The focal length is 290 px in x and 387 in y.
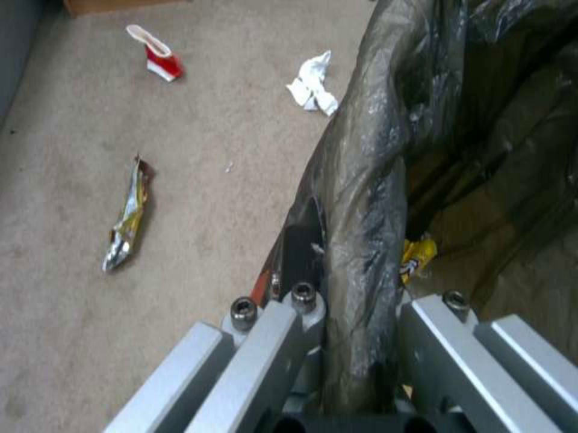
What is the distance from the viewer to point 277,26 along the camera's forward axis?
0.91 m

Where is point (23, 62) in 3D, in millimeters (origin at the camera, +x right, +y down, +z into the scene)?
(-740, -334, 826)

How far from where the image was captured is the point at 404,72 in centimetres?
13.4

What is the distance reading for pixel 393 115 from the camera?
118 mm

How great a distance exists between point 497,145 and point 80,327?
611 millimetres

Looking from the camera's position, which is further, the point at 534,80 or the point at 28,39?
the point at 28,39

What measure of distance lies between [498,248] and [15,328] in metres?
0.70

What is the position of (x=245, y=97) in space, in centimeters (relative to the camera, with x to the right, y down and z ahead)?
(-10.6, -23.7, 76.0)

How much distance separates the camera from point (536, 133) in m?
0.21

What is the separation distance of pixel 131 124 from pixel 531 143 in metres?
0.77

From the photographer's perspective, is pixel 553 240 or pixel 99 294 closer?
pixel 553 240

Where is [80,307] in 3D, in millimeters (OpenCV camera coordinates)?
(-365, 115, 520)

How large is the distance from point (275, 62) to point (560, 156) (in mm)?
720

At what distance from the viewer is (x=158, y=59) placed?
2.606ft

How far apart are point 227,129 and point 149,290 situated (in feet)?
1.08

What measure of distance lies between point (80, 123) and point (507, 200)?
0.87 meters

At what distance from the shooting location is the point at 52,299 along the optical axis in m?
0.53

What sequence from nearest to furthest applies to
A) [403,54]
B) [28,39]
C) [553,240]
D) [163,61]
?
1. [403,54]
2. [553,240]
3. [163,61]
4. [28,39]

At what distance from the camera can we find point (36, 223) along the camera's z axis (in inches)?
23.57

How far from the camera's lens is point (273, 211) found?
0.60 meters

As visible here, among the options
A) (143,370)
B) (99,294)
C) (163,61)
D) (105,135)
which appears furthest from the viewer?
(163,61)

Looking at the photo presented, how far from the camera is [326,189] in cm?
12.6

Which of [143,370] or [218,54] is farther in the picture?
[218,54]
